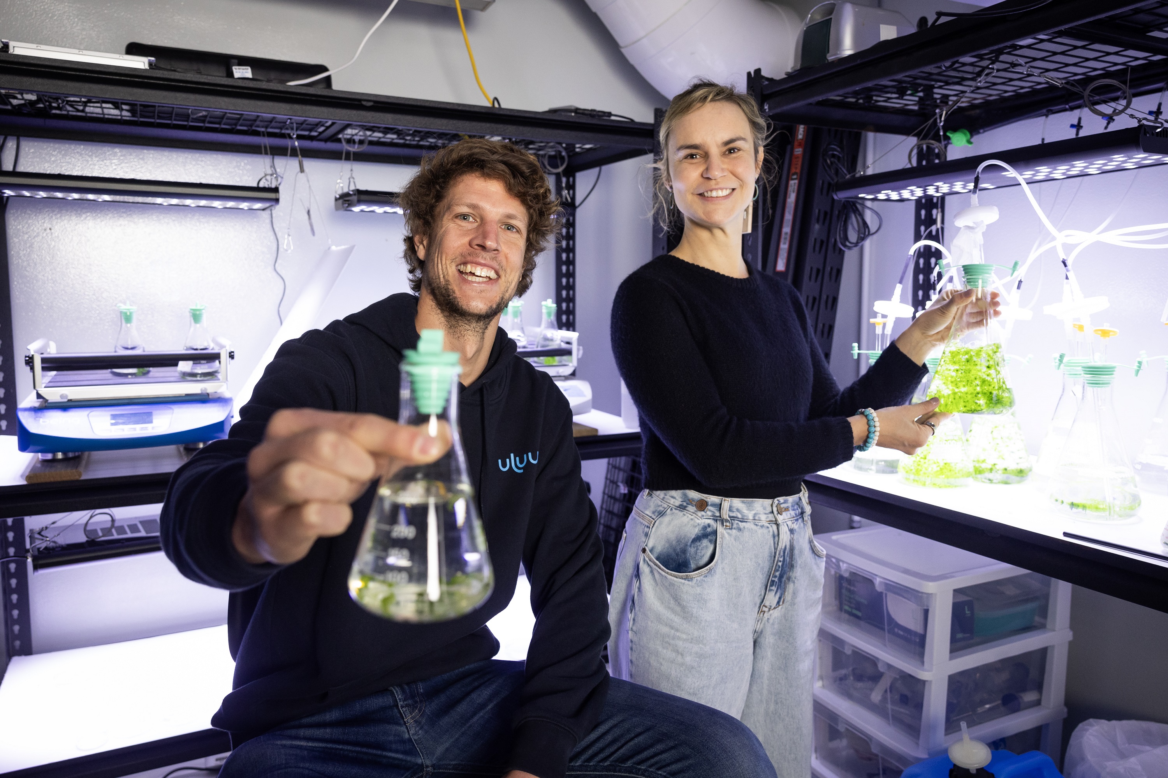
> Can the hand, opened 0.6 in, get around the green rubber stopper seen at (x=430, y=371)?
Nope
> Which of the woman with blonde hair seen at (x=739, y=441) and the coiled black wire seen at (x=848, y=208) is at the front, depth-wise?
The woman with blonde hair
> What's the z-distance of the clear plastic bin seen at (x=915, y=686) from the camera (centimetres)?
144 cm
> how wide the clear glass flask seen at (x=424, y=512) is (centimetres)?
7 cm
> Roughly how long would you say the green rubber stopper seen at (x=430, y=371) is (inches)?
2 in
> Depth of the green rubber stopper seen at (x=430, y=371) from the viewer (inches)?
25 in
